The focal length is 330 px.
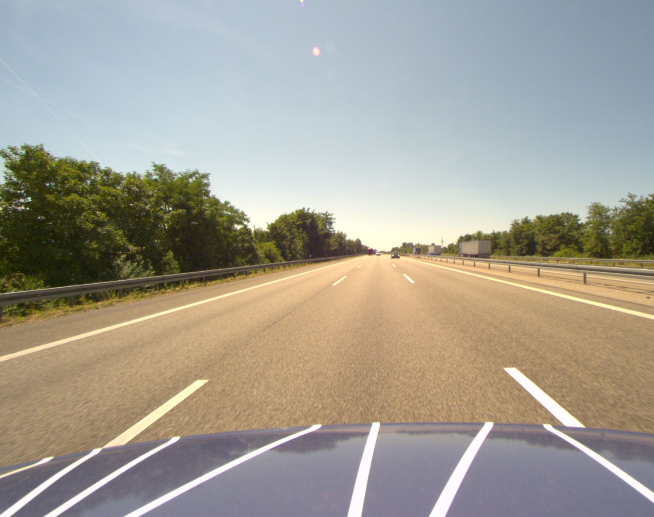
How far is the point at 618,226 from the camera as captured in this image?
3783 cm

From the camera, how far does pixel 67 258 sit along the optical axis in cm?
1603

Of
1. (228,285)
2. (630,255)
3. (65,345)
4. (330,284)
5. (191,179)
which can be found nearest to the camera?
(65,345)

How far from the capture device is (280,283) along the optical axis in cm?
1980

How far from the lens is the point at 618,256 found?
37698 mm

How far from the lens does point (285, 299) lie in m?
12.3

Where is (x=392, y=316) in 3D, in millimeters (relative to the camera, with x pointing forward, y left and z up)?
(8447, -1728, -1482)

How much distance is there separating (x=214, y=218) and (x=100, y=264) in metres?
9.68

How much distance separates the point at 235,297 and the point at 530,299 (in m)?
10.8

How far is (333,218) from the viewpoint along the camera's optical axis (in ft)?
261

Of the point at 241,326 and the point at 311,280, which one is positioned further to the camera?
the point at 311,280

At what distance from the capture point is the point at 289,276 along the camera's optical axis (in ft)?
81.7

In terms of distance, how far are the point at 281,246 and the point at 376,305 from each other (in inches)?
1579

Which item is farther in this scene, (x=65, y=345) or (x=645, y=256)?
(x=645, y=256)

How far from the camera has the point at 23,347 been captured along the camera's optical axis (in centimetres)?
763

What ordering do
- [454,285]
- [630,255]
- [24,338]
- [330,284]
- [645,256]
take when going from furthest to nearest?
[630,255]
[645,256]
[330,284]
[454,285]
[24,338]

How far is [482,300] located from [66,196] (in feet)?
61.4

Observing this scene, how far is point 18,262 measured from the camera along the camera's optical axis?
17.2 metres

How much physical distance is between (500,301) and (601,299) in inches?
118

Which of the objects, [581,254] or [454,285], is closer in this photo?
[454,285]

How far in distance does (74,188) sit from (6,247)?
4793 millimetres

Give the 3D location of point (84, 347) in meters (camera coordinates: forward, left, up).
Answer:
(7.22, 4.56, -1.71)

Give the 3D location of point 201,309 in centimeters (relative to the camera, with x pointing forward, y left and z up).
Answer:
(1115, 380, -160)
